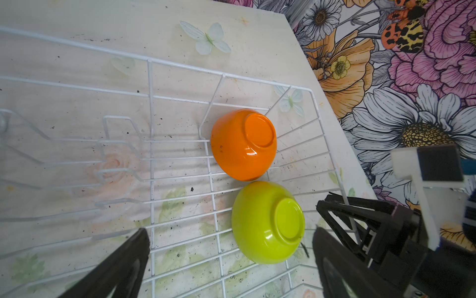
The upside-down orange bowl near [243, 145] — how wide is it in reality?
(a) 3.9 inches
(b) 2.5 inches
(a)
I want to know how far the upside-down orange bowl near [243, 145] is from the camera.
(a) 9.3 inches
(b) 18.8 inches
(c) 38.1 inches
(d) 77.2 inches
(a)
